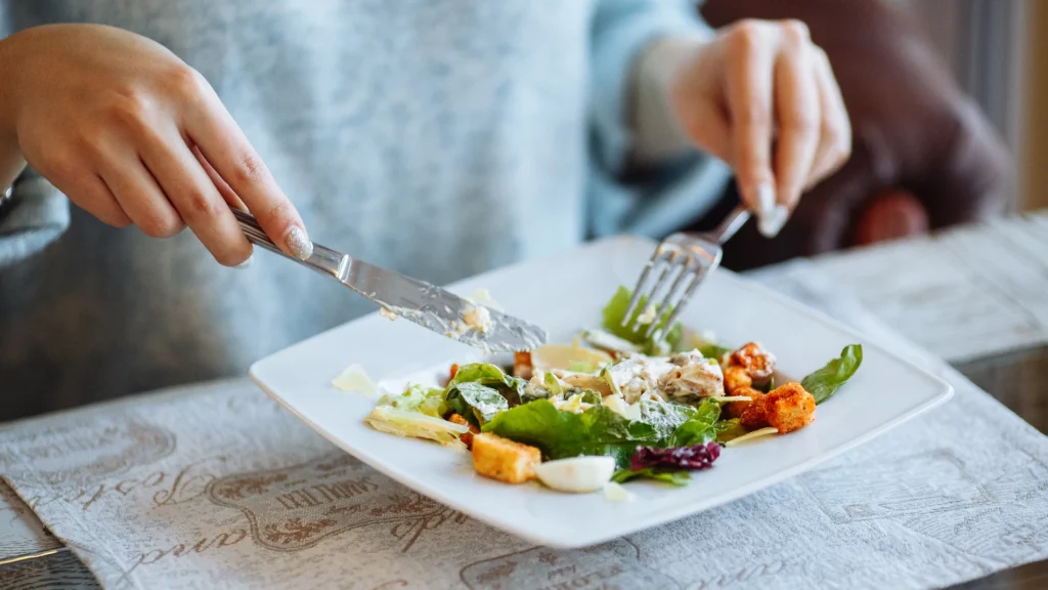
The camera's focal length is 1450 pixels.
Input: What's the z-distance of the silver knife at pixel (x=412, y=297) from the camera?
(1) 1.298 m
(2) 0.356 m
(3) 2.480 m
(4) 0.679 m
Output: 4
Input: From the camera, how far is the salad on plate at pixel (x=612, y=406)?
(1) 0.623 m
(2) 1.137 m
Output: 1
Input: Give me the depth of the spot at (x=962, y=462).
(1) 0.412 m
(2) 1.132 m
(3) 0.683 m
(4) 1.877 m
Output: 3
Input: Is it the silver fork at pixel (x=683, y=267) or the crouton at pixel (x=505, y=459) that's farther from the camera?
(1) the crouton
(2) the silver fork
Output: 2
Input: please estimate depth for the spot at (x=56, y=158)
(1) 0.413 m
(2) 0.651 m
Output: 2
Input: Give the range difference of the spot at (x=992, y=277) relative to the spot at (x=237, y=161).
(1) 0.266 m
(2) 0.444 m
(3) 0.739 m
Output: 1
